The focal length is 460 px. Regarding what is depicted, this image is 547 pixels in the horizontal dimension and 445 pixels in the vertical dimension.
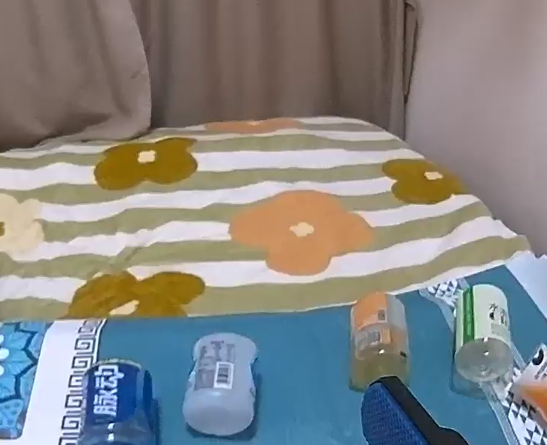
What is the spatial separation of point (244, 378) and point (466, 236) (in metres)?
0.69

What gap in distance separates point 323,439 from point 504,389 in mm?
207

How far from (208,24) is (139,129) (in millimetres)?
411

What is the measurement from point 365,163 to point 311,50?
19.70 inches

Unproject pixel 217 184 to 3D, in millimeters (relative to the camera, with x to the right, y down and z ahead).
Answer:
(-128, -88, 1071)

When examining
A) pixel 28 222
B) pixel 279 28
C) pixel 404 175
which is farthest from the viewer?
pixel 279 28

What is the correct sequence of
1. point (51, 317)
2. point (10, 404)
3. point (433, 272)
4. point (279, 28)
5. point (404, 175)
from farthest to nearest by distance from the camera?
point (279, 28) → point (404, 175) → point (433, 272) → point (51, 317) → point (10, 404)

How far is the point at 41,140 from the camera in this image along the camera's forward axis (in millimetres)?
1334

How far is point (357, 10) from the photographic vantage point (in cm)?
144.3

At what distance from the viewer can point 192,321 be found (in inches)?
19.17

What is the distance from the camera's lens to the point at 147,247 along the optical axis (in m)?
0.89

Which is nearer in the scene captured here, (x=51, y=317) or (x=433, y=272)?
(x=51, y=317)

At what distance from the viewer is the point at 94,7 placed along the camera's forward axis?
1.09m

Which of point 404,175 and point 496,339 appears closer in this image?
point 496,339

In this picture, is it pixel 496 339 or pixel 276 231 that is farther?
pixel 276 231

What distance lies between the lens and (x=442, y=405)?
40.9 centimetres

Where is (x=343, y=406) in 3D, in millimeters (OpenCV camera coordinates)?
(71, 168, 405)

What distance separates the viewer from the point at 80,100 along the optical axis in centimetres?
128.1

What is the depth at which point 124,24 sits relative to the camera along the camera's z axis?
3.713 ft

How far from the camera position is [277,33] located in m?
1.43

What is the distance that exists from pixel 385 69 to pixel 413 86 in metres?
0.12

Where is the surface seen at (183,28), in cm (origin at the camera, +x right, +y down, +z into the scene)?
(-25.5, -59.9, 132.6)

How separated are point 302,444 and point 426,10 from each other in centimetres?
136.9
